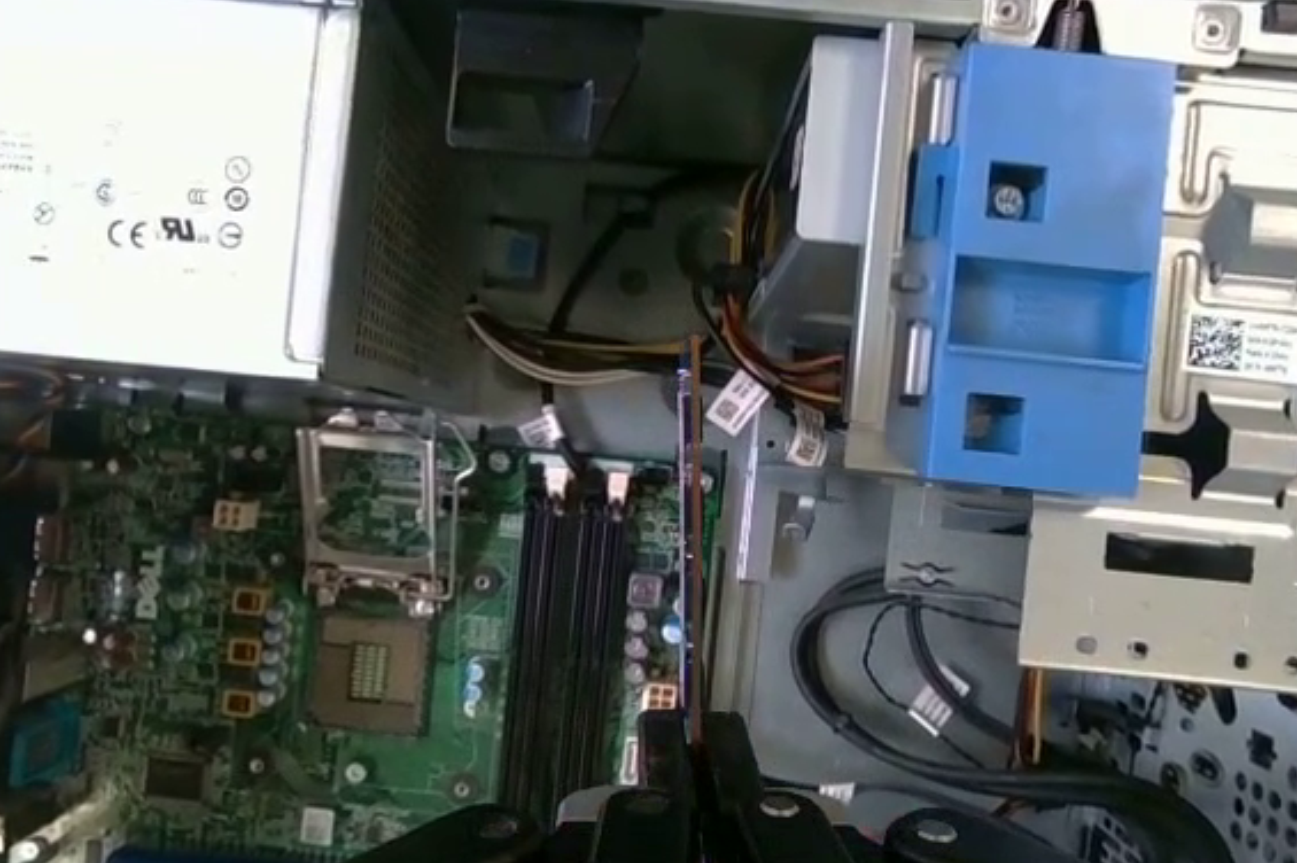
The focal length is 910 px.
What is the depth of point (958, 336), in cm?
17.1
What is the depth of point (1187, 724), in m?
0.279
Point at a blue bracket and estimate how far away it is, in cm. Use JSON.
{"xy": [1038, 207], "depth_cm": 16.8}
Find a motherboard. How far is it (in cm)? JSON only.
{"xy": [356, 634], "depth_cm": 32.2}
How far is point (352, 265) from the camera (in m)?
0.193
